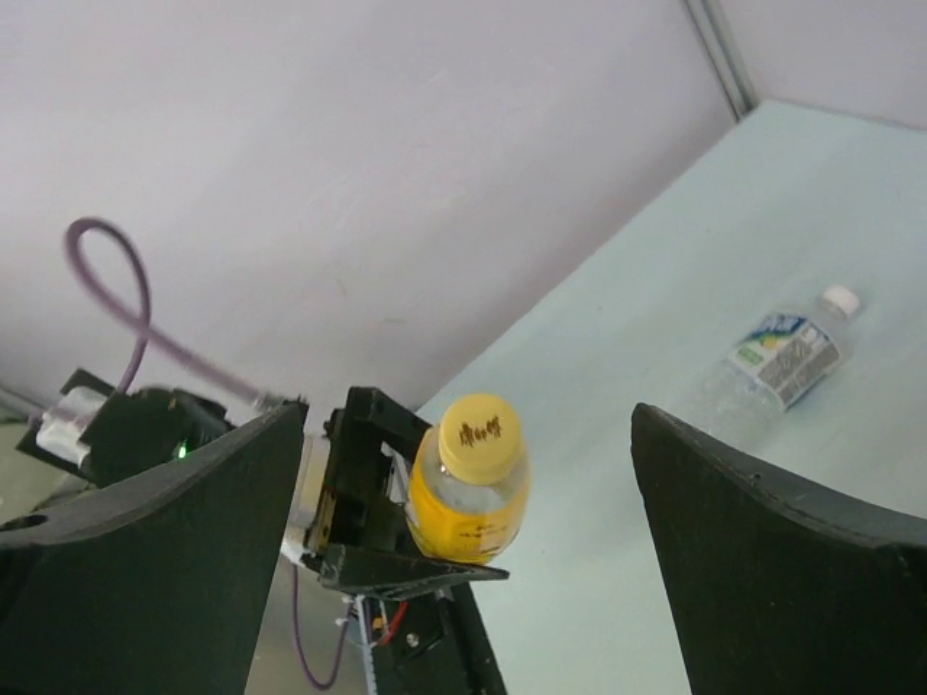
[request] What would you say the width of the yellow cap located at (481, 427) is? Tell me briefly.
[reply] Something like 2.9 cm.
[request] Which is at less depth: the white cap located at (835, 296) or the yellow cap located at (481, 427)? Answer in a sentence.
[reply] The yellow cap is in front.
